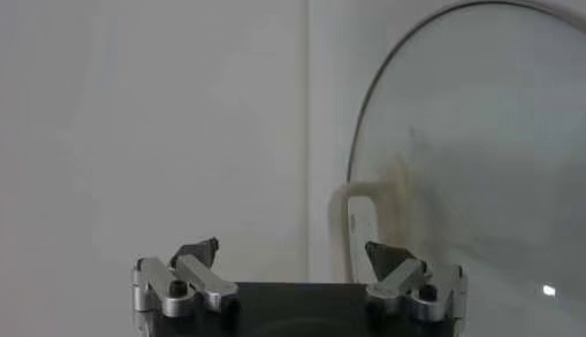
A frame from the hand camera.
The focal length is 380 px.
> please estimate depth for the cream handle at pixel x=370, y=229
roughly 31.1 cm
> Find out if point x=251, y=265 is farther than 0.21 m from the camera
yes
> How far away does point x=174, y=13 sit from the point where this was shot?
roughly 46.3 cm
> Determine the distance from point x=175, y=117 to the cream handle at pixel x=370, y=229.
roughly 29.2 cm
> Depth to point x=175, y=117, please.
roughly 47.5 cm
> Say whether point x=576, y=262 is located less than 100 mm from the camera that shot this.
no
